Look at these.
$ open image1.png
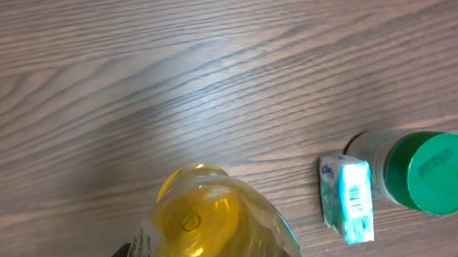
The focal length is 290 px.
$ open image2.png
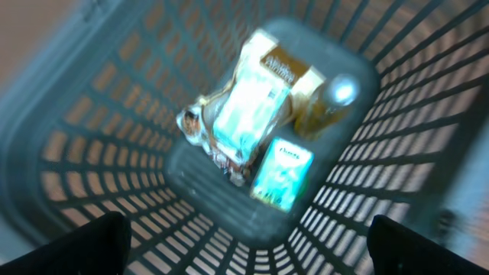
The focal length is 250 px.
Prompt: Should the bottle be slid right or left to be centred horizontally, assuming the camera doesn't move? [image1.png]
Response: left

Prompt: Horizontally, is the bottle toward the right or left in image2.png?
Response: right

